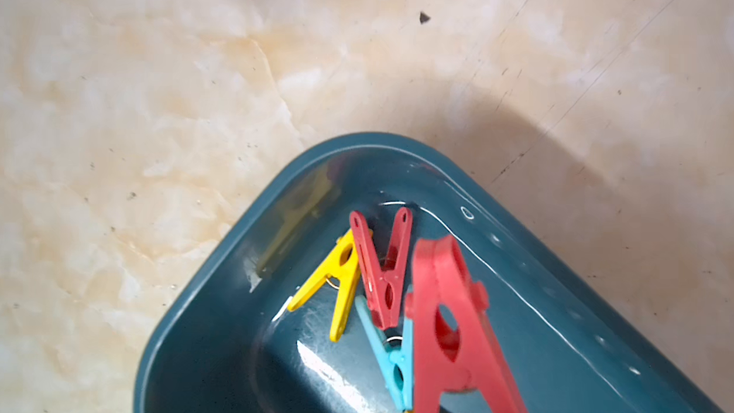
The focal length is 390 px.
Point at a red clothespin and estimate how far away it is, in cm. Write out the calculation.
Pixel: (469, 352)
Opposite edges: (414, 385), (501, 354)
Apparent size = sqrt((501 - 414)^2 + (385 - 354)^2) = 92 px
True size ≈ 1.9 cm
Depth = focal length * true size / apparent size = 390 * 1.9 / 92 = 8.1 cm
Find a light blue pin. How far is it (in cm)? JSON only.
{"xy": [394, 357], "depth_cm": 19.5}
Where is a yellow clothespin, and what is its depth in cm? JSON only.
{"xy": [340, 264], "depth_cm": 20.2}
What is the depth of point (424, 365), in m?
0.079
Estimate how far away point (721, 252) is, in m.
0.191
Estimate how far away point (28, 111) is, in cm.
24.2
